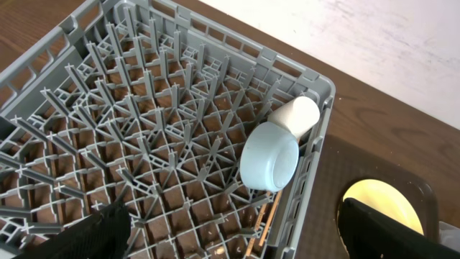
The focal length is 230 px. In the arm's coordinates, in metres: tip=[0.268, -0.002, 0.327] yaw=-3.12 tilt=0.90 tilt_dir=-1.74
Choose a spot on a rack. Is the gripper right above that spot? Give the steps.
Rack: pixel (144, 108)
Where the gripper would land: (183, 229)
Offset right in the image ~ -0.097 m
Offset up in the image ~ 0.218 m
Image right, in the arm's axes = (cos(yaw), sin(yaw)) = (cos(-3.12), sin(-3.12)) = (-1.000, -0.022)
Image up, in the arm's axes = (-sin(yaw), cos(yaw)) = (0.022, -1.000)
Move = offset right * image right + offset up * image up = -0.097 * (-1.000, -0.022) + 0.218 * (0.022, -1.000) = (0.102, -0.216) m
Target = tip + move = (0.268, -0.002) + (0.102, -0.216) = (0.370, -0.218) m
Distance to move = sqrt(0.102**2 + (-0.216)**2) = 0.239 m
Lined up (within 0.02 m)? 0.239 >= 0.02, so no
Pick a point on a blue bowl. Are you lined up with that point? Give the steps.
Blue bowl: pixel (269, 155)
Where the gripper would land: (183, 229)
Offset right in the image ~ 0.110 m
Offset up in the image ~ 0.101 m
Image right, in the arm's axes = (cos(yaw), sin(yaw)) = (cos(-3.12), sin(-3.12)) = (-1.000, -0.022)
Image up, in the arm's axes = (-sin(yaw), cos(yaw)) = (0.022, -1.000)
Move = offset right * image right + offset up * image up = 0.110 * (-1.000, -0.022) + 0.101 * (0.022, -1.000) = (-0.108, -0.103) m
Target = tip + move = (0.268, -0.002) + (-0.108, -0.103) = (0.160, -0.105) m
Distance to move = sqrt((-0.108)**2 + (-0.103)**2) = 0.149 m
Lined up (within 0.02 m)? 0.149 >= 0.02, so no
